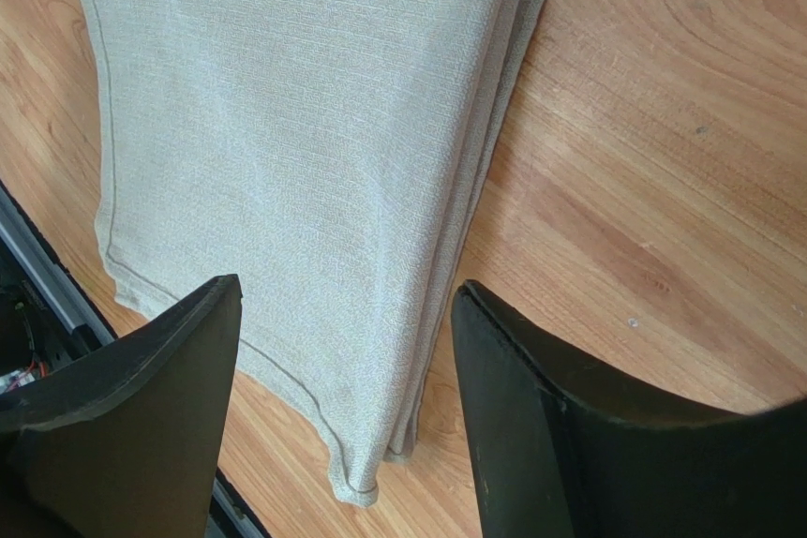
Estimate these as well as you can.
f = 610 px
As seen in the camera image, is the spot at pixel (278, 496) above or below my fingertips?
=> below
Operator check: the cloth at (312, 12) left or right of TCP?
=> left
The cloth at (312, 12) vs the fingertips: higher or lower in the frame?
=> higher
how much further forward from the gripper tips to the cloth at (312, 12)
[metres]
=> 0.146 m
